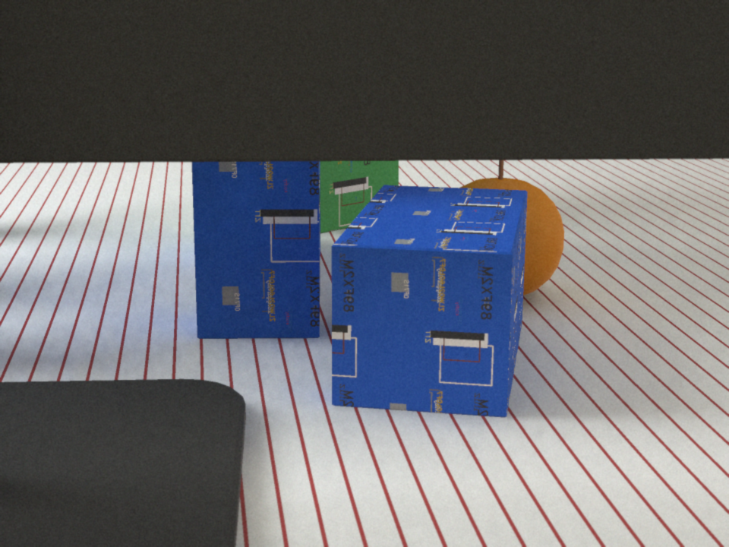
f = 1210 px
[request] I'm wondering how far the spot at (284, 32) is from the box at pixel (429, 301). Measure in centimetres. A rough figure will do. Reply in plain English.
[reply] About 14 cm.
[request] I'm wondering how far the spot at (480, 298) is from the spot at (378, 131). Measure in centimetres. A rough figure will do. Reply in plain English.
[reply] About 11 cm.
[request] I'm wondering how far the spot at (569, 240) is from the spot at (362, 313). Measure in centimetres. A rough figure will do. Reply in plain English.
[reply] About 32 cm.
[request] I'm wondering how far the spot at (331, 199) is from the spot at (626, 141). Measure in centimetres. A rough figure will do. Reply in plain English.
[reply] About 40 cm.
[request] Tell me how far into the scene the box at pixel (429, 301) sits, measured from the camera. Measure in centimetres. A rough figure will do. Reply in plain English.
[reply] About 46 cm.
[request] I'd like the distance from the camera to the spot at (362, 313). Measure in centimetres. A rough figure will do. Reply in plain English.
[reply] Somewhere near 47 cm.
